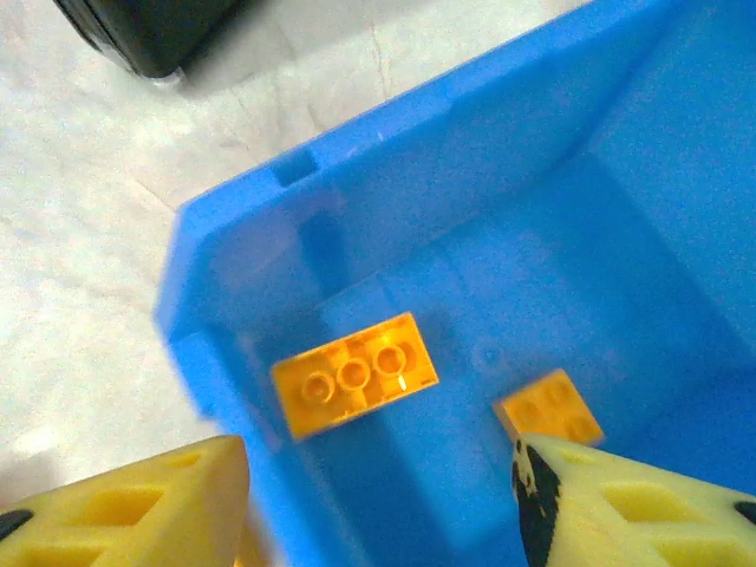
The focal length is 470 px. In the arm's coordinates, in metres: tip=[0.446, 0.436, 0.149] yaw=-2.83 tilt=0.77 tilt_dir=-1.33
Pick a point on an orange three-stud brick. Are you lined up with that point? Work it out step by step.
Orange three-stud brick: pixel (356, 376)
Going straight down, the gripper lands at: (362, 444)
Error right in the picture ≈ -0.003 m
Error up in the picture ≈ 0.027 m
Picture right, in the arm's axes = (cos(yaw), sin(yaw)) = (cos(-2.83), sin(-2.83)) = (-0.952, -0.307)
Picture up, in the arm's axes = (-sin(yaw), cos(yaw)) = (0.307, -0.952)
Move = error right × picture right + error up × picture up = -0.003 × (-0.952, -0.307) + 0.027 × (0.307, -0.952) = (0.011, -0.025) m
Target = tip + move = (0.446, 0.436) + (0.011, -0.025) = (0.457, 0.411) m
Distance to move = √(0.011² + (-0.025)²) = 0.027 m
Lined up (within 0.02 m)? 0.027 ≥ 0.02, so no
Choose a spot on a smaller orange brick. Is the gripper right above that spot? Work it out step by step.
Smaller orange brick: pixel (546, 408)
Going straight down, the gripper lands at: (362, 444)
Error right in the picture ≈ 0.077 m
Error up in the picture ≈ 0.013 m
Picture right, in the arm's axes = (cos(yaw), sin(yaw)) = (cos(-2.83), sin(-2.83)) = (-0.952, -0.307)
Picture up, in the arm's axes = (-sin(yaw), cos(yaw)) = (0.307, -0.952)
Move = error right × picture right + error up × picture up = 0.077 × (-0.952, -0.307) + 0.013 × (0.307, -0.952) = (-0.069, -0.036) m
Target = tip + move = (0.446, 0.436) + (-0.069, -0.036) = (0.377, 0.400) m
Distance to move = √((-0.069)² + (-0.036)²) = 0.078 m
Lined up (within 0.02 m)? 0.078 ≥ 0.02, so no
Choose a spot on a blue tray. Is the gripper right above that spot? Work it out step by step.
Blue tray: pixel (356, 155)
Going straight down, the gripper lands at: (362, 444)
Error right in the picture ≈ -0.004 m
Error up in the picture ≈ 0.078 m
Picture right, in the arm's axes = (cos(yaw), sin(yaw)) = (cos(-2.83), sin(-2.83)) = (-0.952, -0.307)
Picture up, in the arm's axes = (-sin(yaw), cos(yaw)) = (0.307, -0.952)
Move = error right × picture right + error up × picture up = -0.004 × (-0.952, -0.307) + 0.078 × (0.307, -0.952) = (0.028, -0.073) m
Target = tip + move = (0.446, 0.436) + (0.028, -0.073) = (0.474, 0.363) m
Distance to move = √(0.028² + (-0.073)²) = 0.078 m
Lined up (within 0.02 m)? 0.078 ≥ 0.02, so no
